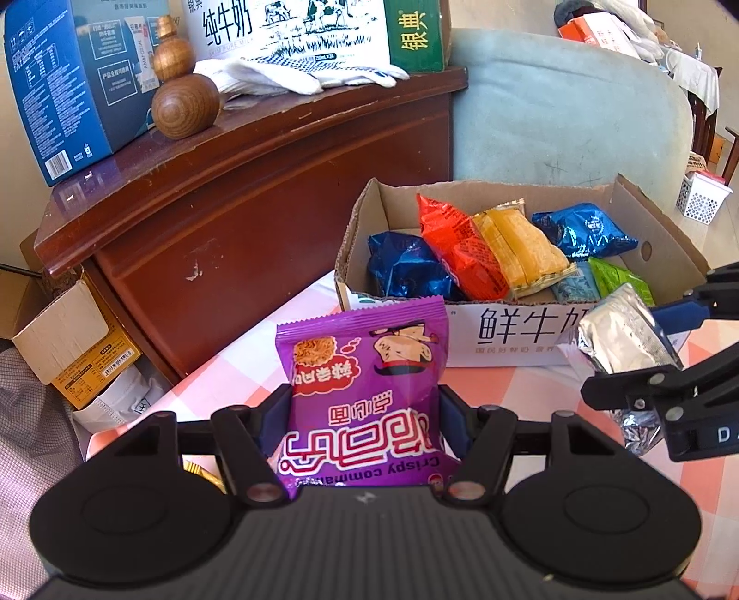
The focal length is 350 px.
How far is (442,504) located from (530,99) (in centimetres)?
42.9

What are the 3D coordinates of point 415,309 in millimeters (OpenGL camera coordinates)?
(24, 0, -165)

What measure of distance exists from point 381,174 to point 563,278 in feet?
0.70

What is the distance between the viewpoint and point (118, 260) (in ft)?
0.63

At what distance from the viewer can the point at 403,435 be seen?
0.376 feet

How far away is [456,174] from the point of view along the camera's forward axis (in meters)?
0.47

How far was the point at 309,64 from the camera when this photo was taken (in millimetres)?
270

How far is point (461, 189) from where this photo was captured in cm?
34.0

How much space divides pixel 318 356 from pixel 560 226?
10.24 inches

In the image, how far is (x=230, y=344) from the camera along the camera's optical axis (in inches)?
11.85

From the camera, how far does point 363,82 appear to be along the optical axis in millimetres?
254

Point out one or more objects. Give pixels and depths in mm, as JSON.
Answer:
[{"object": "cardboard box", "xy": [508, 333], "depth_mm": 211}, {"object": "purple snack packet", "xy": [364, 369], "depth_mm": 140}]

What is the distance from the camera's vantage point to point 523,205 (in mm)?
333

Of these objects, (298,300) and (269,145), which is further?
(298,300)

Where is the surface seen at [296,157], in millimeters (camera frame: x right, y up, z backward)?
(-57, 127, -263)

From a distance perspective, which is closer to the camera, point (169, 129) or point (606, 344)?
point (606, 344)

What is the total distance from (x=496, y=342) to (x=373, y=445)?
138mm

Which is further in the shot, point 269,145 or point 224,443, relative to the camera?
point 269,145
